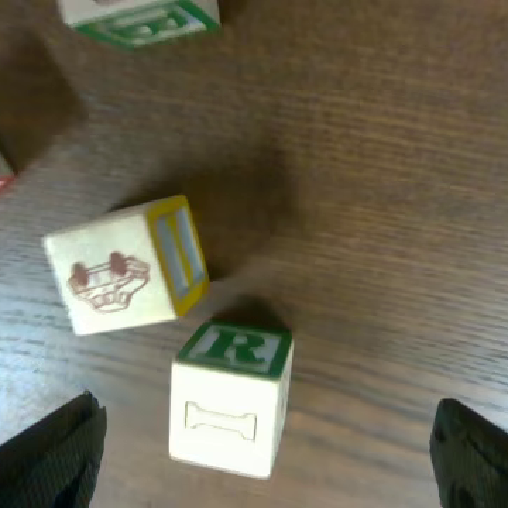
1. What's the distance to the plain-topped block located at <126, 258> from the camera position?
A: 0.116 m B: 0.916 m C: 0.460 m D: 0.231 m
A
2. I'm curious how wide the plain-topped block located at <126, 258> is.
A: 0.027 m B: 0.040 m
B
